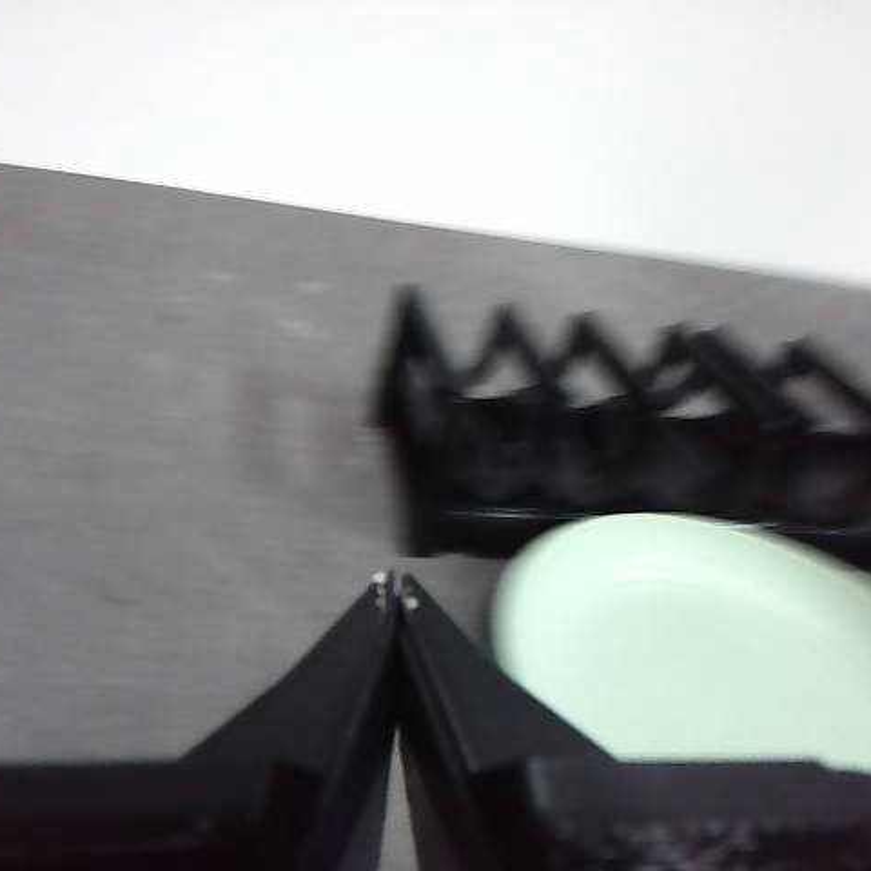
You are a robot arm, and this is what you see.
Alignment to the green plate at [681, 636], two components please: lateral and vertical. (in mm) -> right 120 mm, then down 127 mm
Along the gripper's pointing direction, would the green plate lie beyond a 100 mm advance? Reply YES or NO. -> YES
